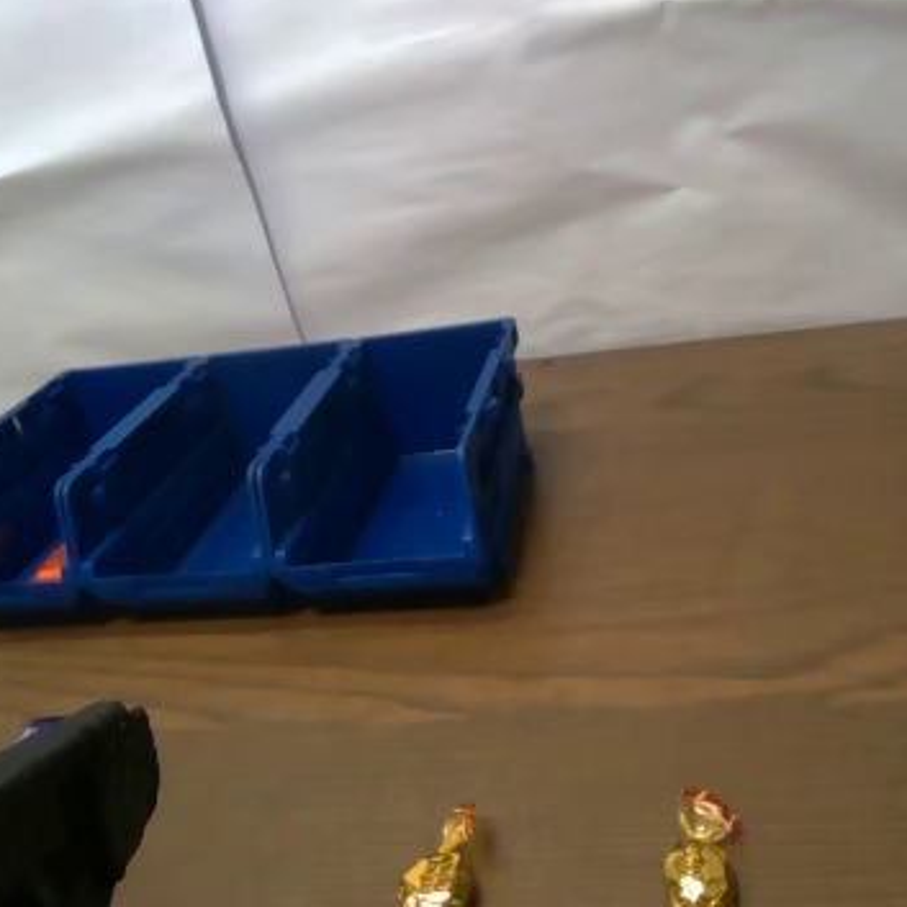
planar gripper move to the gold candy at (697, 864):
41 millimetres to the right, 154 millimetres down.
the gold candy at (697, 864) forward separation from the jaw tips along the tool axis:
90 millimetres.
